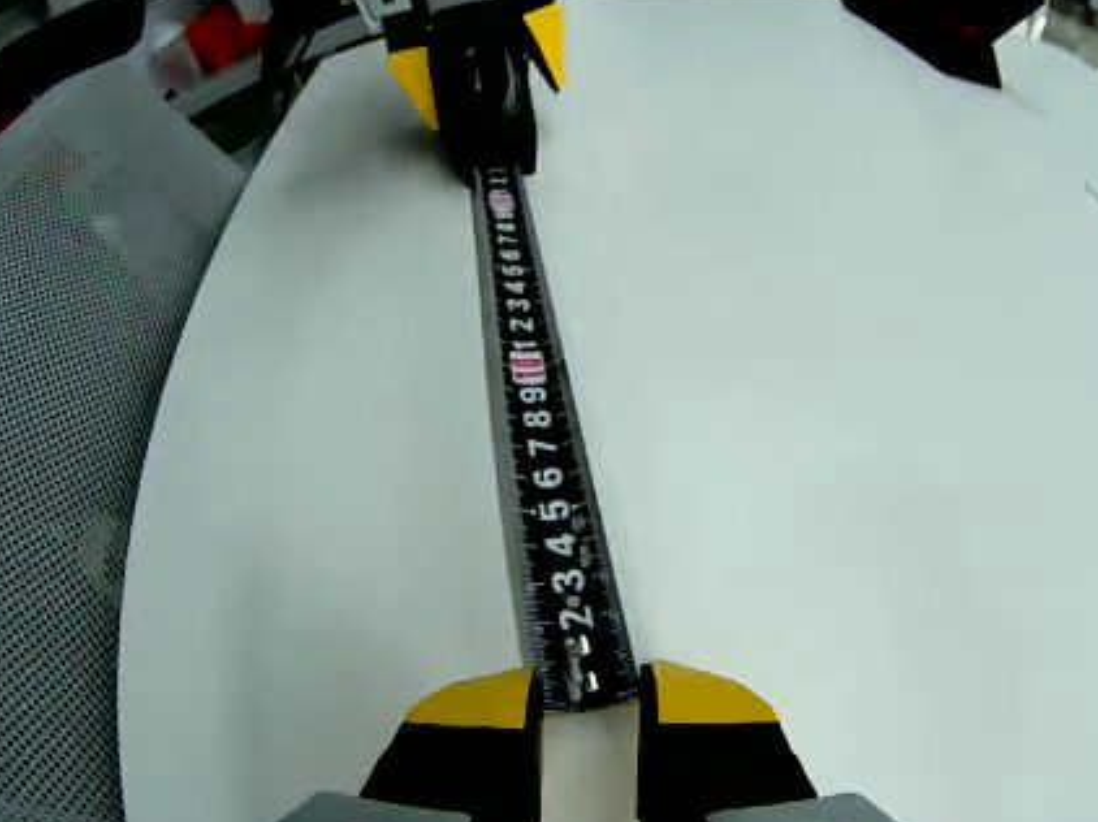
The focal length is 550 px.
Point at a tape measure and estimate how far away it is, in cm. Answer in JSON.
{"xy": [581, 656], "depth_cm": 11.8}
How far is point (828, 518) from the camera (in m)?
0.148
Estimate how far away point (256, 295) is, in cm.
22.9
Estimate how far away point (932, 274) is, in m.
0.201
